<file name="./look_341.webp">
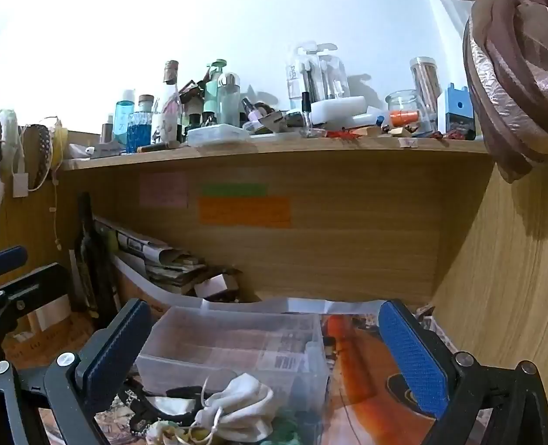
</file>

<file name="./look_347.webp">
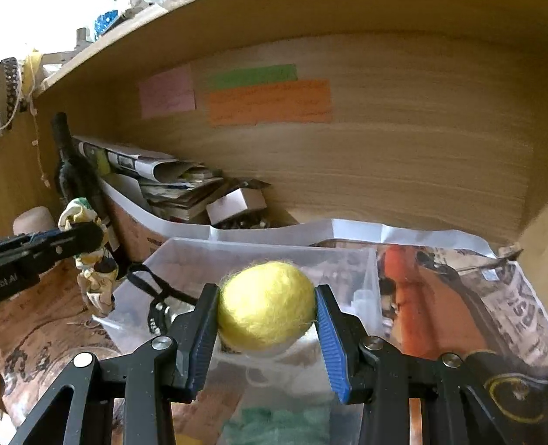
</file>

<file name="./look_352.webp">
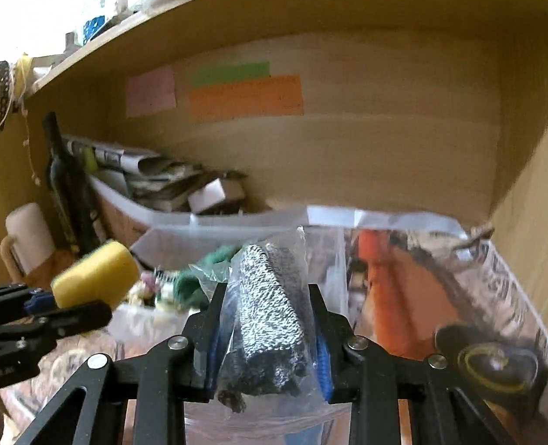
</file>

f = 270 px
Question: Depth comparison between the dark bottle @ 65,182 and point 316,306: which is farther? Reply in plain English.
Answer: The dark bottle @ 65,182 is deeper.

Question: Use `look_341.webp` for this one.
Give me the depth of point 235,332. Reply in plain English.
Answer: That's 477 millimeters.

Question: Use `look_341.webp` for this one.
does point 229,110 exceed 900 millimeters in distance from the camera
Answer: no

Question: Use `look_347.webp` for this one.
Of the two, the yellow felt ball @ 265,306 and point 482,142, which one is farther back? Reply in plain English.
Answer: That's point 482,142.

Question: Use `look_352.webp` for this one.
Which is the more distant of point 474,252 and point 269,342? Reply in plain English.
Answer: point 474,252

